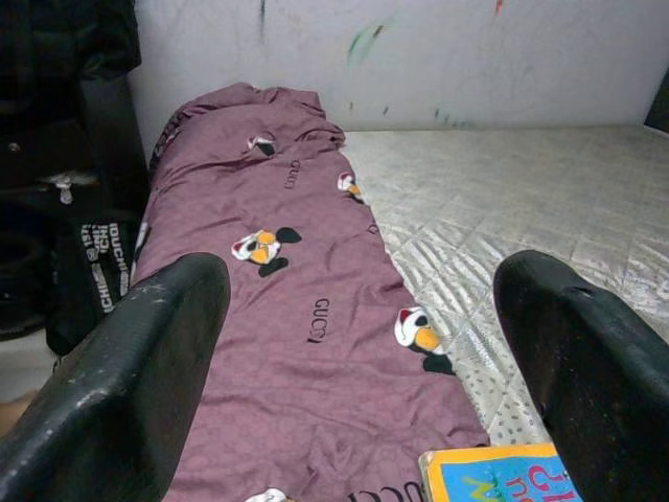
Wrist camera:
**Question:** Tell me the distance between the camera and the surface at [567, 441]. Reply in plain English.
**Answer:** 74 mm.

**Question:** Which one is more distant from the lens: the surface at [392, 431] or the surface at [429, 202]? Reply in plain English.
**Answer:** Probably the surface at [429, 202].

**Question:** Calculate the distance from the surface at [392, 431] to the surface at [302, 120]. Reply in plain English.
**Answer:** It comes to 948 mm.

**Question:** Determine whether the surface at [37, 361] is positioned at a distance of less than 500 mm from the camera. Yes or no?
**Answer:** no

